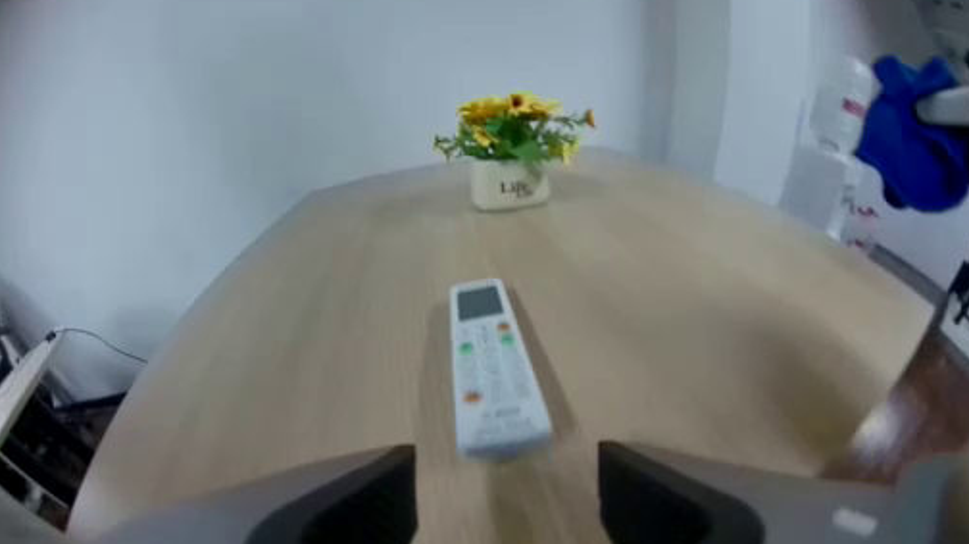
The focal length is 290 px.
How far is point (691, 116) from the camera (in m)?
0.812
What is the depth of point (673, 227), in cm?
34.9
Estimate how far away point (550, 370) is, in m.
0.189
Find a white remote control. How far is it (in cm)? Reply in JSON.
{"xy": [491, 364], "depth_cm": 17.9}
